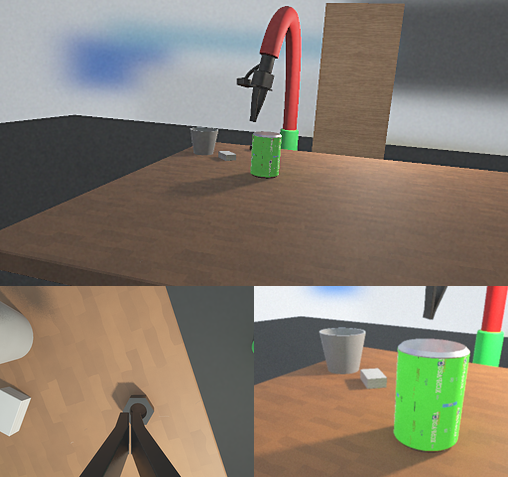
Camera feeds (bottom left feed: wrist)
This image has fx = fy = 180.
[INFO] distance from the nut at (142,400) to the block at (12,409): 0.17 metres
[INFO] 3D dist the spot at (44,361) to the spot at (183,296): 0.71 metres
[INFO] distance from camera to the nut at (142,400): 0.21 metres
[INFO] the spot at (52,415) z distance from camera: 0.24 metres
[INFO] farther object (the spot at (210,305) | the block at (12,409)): the spot at (210,305)
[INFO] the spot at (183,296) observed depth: 0.75 metres
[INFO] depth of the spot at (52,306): 0.22 metres
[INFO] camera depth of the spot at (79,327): 0.22 metres
